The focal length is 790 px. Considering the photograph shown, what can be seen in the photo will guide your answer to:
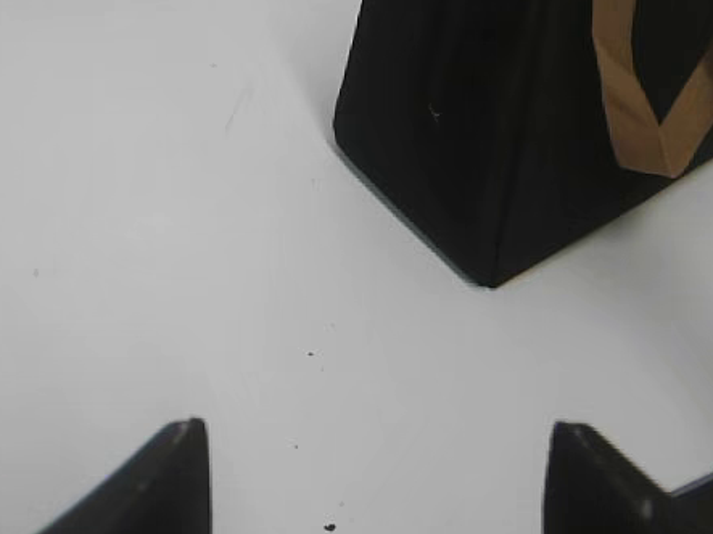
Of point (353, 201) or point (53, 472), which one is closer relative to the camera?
point (53, 472)

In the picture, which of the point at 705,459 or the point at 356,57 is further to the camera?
the point at 356,57

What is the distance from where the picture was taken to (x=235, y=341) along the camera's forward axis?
1.355 feet

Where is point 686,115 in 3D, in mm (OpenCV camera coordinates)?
(181, -83, 435)

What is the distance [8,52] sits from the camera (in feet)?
1.815

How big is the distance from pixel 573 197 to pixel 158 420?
0.250m

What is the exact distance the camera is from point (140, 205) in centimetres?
47.0

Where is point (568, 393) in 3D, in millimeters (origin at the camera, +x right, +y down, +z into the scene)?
(109, 65, 407)

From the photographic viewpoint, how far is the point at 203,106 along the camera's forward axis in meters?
0.531

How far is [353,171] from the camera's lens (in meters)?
0.502

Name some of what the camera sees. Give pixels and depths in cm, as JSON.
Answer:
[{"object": "bag", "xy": [523, 87], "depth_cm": 36.9}]

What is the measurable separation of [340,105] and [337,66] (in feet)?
0.300

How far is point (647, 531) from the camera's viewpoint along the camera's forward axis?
0.283 feet

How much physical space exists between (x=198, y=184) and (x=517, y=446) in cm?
24.4

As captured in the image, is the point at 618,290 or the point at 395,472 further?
the point at 618,290

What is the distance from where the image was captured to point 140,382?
39.4cm

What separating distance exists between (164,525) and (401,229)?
383 mm

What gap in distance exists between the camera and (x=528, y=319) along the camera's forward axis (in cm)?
43.5
